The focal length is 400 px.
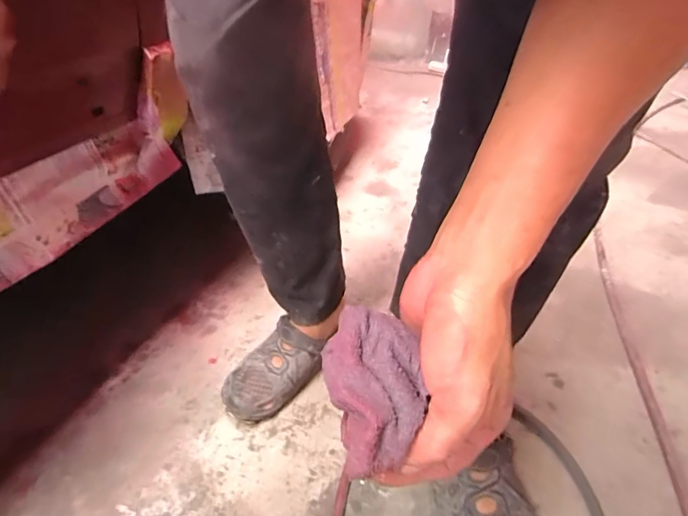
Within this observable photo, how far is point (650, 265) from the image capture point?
0.842m

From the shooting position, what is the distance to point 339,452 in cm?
56.0

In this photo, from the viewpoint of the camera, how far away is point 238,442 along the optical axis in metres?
0.572

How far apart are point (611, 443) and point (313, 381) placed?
421 millimetres

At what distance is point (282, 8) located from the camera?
0.363 m

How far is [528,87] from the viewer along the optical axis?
0.773ft

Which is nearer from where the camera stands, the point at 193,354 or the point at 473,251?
the point at 473,251

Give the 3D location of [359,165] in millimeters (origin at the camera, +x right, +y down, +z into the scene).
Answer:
(44, -291, 1259)

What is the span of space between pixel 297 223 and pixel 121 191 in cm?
32.2

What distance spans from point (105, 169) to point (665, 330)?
95.5 cm

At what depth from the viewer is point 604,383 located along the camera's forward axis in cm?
64.1

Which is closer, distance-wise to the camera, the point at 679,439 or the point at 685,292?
the point at 679,439

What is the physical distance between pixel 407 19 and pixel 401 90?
563 millimetres

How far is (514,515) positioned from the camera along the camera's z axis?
462 mm

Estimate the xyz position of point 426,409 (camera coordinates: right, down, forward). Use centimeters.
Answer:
(4.5, 8.3, 22.4)

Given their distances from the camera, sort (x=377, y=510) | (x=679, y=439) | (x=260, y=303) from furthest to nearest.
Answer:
(x=260, y=303)
(x=679, y=439)
(x=377, y=510)

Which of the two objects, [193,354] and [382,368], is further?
[193,354]

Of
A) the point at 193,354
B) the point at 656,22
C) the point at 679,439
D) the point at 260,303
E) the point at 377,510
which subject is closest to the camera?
the point at 656,22

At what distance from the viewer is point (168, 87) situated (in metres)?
0.587

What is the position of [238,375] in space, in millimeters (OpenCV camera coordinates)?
(-171, 188, 626)

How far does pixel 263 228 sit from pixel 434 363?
12.85 inches

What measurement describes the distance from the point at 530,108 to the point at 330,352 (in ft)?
0.598

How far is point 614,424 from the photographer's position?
595 millimetres
